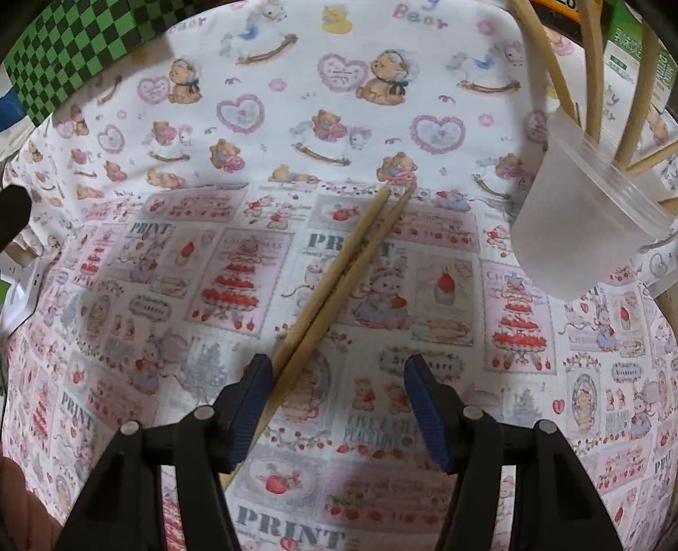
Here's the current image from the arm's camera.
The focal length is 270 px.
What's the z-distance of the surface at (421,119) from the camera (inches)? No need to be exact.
6 in
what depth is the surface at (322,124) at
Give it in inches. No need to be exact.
6 in
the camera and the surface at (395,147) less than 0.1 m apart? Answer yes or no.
no
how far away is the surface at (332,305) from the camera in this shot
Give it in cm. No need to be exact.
14 cm
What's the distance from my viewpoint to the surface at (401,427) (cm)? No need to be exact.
11 cm
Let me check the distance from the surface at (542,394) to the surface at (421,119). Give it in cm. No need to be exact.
18 cm
